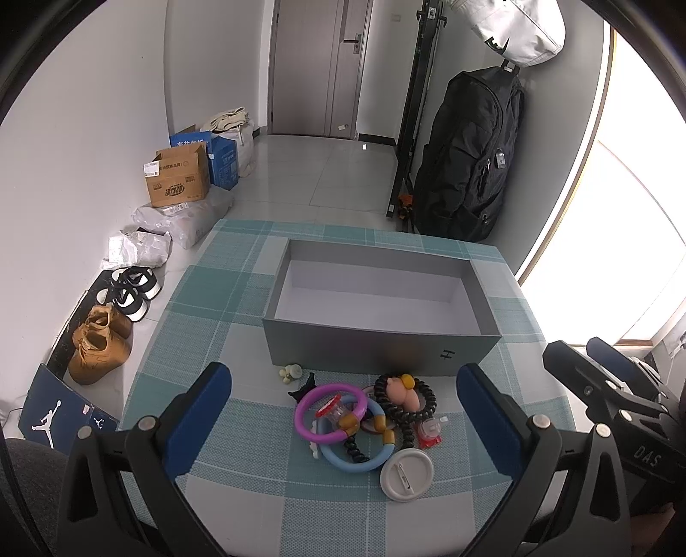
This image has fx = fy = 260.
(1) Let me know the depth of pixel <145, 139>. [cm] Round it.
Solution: 76 cm
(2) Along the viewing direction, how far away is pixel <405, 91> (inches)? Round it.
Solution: 71 in
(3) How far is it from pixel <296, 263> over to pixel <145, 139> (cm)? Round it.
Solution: 116 cm
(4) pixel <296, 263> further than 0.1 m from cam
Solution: Yes
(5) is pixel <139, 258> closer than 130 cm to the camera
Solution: Yes
